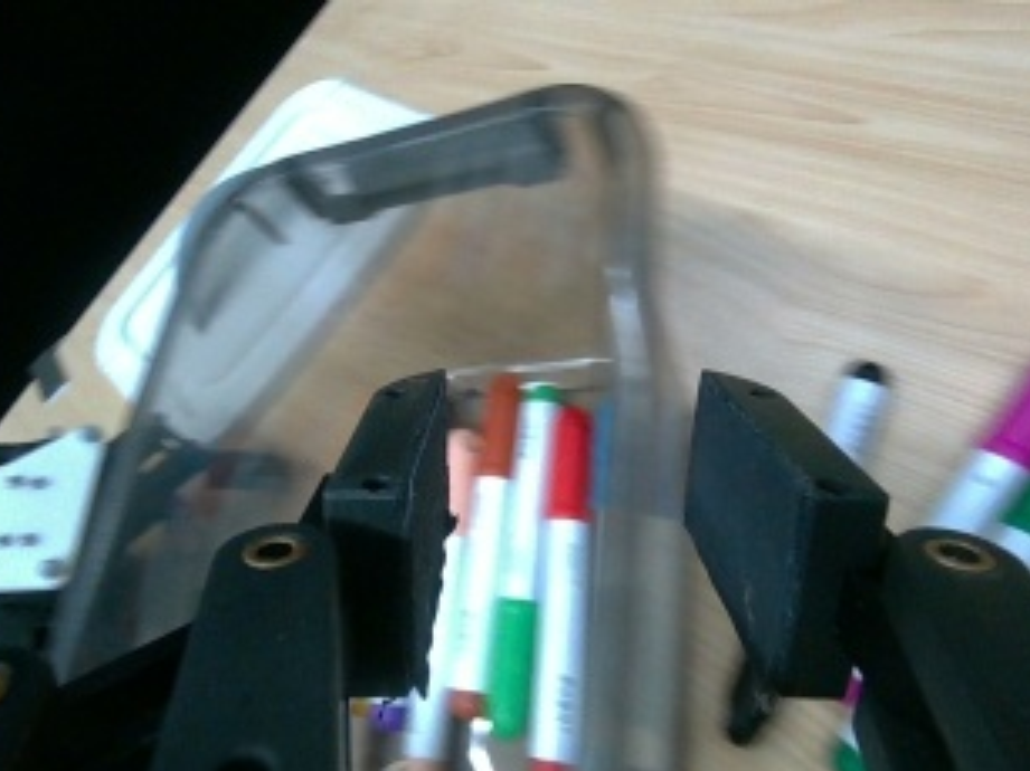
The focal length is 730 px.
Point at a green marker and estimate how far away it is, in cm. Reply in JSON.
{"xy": [518, 611], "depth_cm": 26.1}
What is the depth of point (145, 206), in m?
0.699
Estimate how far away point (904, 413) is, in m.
0.252
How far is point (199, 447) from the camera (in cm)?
34.4
